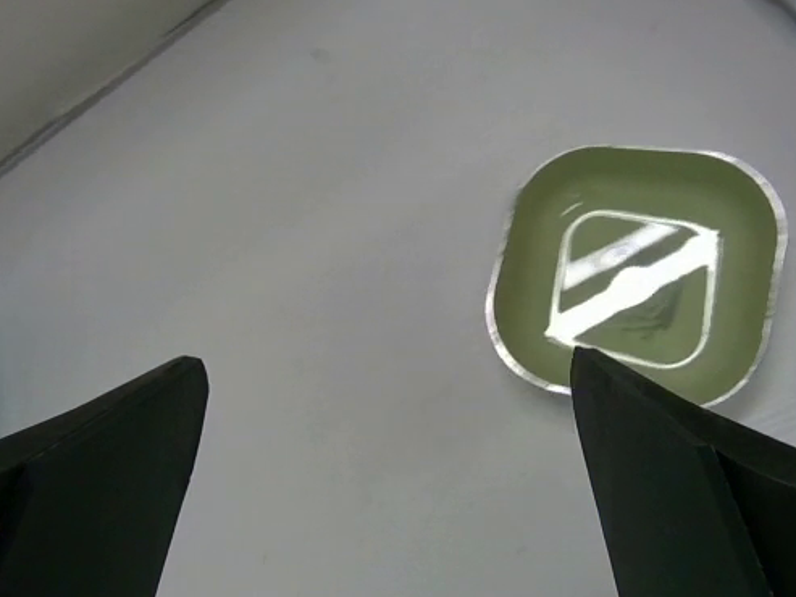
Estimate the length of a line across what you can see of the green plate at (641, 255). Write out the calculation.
Physical size ≈ 14.6 cm
Edge pixels: (498, 261), (775, 283)
Size in pixels = √((775 - 498)² + (283 - 261)²) = 278 px
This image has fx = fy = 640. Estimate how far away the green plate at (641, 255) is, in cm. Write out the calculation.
Depth = focal length · physical size / size in pixels = 640 · 14.6 / 278 = 33.6 cm
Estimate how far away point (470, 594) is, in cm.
35.8
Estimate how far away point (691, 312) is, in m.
0.35
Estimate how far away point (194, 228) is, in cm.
51.5
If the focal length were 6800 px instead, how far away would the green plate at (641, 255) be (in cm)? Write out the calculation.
Depth = focal length · physical size / size in pixels = 6800 · 14.6 / 278 = 357.1 cm
